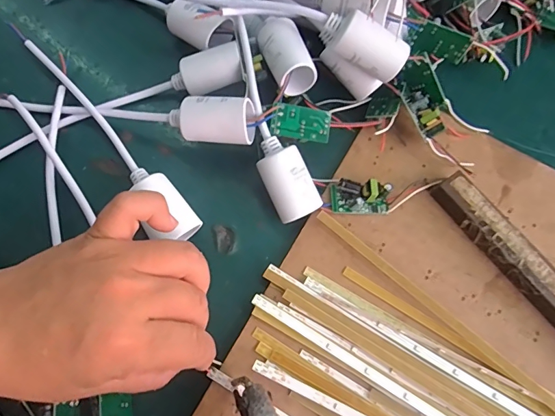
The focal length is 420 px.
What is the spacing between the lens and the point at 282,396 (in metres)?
0.246

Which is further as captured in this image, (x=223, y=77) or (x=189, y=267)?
(x=223, y=77)

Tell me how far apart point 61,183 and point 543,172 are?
0.329 metres

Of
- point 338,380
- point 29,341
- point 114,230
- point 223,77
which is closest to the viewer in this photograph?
point 29,341

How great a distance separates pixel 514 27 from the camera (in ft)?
1.107

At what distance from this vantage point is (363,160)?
0.981ft

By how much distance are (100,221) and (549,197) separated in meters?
0.291

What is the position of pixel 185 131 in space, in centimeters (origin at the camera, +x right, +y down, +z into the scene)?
(-5.7, -4.8, 26.0)

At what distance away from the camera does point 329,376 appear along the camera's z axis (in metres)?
0.250

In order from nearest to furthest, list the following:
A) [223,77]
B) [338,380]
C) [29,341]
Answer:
[29,341]
[338,380]
[223,77]

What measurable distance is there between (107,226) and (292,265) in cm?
11.7

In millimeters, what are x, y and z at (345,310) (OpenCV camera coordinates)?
(41, 62, 260)

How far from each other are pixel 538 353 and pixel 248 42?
265mm

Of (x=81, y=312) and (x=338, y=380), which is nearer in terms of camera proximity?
(x=81, y=312)

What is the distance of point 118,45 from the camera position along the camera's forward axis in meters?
0.312

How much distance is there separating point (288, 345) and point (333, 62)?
18.6 centimetres

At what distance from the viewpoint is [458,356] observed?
0.260 m

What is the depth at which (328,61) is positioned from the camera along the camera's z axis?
0.290 meters

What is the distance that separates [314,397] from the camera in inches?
9.41

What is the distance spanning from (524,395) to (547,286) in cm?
6.5

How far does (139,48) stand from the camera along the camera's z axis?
313mm

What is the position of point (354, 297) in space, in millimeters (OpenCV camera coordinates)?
(47, 55, 266)

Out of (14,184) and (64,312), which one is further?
(14,184)
